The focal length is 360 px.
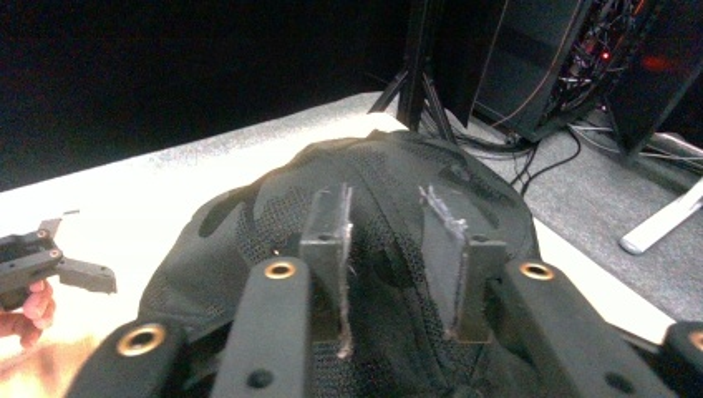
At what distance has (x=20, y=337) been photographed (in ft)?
0.974

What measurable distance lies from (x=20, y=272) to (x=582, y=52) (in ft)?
6.191

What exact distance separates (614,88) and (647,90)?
31.7 cm

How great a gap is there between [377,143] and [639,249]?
1.417m

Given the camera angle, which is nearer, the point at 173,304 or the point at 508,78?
the point at 173,304

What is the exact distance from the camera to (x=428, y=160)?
5.41 inches

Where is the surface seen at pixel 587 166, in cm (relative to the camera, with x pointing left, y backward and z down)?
(-102.9, -155.5, -13.8)

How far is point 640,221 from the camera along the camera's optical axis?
1324 millimetres

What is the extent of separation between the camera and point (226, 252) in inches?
4.87

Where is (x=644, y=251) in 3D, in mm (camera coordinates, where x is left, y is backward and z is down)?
(-996, -1214, 179)

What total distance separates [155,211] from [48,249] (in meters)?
0.191

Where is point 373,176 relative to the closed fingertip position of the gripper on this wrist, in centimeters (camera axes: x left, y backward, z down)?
(0.1, -1.4, -1.4)

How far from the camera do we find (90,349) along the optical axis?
33.0cm

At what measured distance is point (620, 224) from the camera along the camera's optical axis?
1.311 metres

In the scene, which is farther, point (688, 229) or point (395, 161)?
point (688, 229)

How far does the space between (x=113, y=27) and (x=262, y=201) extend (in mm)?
950

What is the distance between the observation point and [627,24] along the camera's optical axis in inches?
58.63

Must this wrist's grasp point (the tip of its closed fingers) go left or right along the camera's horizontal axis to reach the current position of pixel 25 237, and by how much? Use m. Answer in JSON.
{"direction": "left", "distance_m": 0.253}

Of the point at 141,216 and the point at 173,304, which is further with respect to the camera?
the point at 141,216

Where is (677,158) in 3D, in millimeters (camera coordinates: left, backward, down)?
(-1388, -1521, -171)

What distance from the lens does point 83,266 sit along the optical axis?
10.65 inches

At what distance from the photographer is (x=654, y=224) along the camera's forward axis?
4.139ft

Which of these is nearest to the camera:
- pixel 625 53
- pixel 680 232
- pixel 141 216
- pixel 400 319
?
pixel 400 319

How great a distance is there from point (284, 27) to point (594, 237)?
4.083 feet

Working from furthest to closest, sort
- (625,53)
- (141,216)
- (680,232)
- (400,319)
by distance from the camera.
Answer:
1. (625,53)
2. (680,232)
3. (141,216)
4. (400,319)

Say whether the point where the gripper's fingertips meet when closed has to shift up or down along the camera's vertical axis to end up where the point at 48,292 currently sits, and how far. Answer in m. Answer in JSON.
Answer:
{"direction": "down", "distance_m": 0.066}

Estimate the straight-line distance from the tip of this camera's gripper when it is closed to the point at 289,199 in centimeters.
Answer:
3.2
